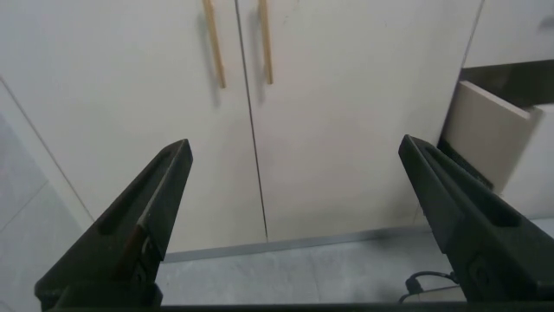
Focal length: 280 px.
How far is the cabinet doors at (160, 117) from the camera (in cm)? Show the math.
Actual span ≈ 41.4 cm
Endpoints: (36, 133), (248, 106)
Span in the image = √((248 − 36)² + (133 − 106)²) = 214 px
Depth = focal length × actual span ÷ span in the image = 280 × 41.4 ÷ 214 = 54.2 cm
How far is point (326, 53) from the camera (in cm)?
50.7
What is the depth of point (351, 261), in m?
0.852
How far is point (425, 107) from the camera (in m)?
0.590
